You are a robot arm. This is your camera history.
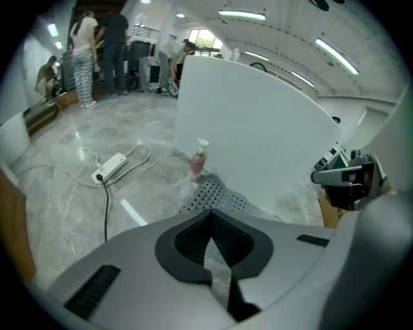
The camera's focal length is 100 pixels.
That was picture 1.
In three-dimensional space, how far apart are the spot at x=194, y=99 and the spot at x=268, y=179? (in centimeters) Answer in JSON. {"answer_cm": 51.1}
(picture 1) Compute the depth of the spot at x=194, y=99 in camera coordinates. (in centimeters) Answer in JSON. {"answer_cm": 41.3}
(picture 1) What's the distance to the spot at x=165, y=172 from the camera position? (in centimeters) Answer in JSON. {"answer_cm": 53.3}
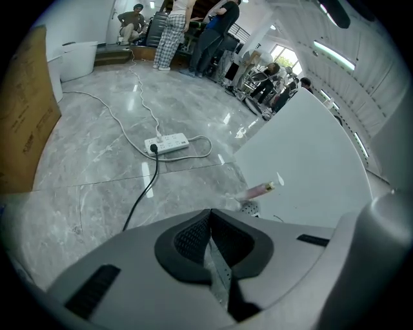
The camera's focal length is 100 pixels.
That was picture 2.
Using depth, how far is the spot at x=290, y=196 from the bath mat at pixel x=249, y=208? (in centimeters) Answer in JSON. {"answer_cm": 22.2}
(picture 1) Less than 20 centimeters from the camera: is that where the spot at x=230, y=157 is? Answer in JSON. {"answer": false}
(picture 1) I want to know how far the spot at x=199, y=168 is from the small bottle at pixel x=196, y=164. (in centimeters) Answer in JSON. {"answer_cm": 3.9}
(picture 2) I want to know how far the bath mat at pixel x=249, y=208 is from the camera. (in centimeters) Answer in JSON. {"answer_cm": 48.3}
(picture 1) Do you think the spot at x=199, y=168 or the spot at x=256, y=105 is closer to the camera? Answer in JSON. {"answer": "spot at x=256, y=105"}
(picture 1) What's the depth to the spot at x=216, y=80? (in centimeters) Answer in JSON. {"answer_cm": 31.4}
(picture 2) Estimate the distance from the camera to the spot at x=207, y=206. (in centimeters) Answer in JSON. {"answer_cm": 42.1}
